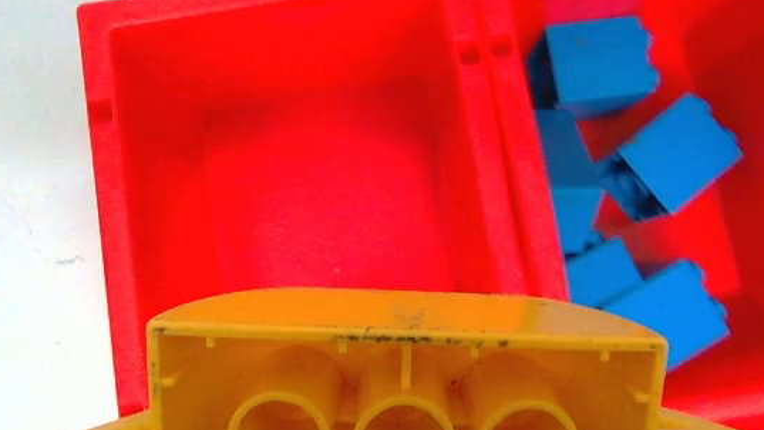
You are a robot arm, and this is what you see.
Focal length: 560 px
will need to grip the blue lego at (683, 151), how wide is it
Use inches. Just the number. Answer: 1.3
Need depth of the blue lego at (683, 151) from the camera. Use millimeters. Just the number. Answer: 215
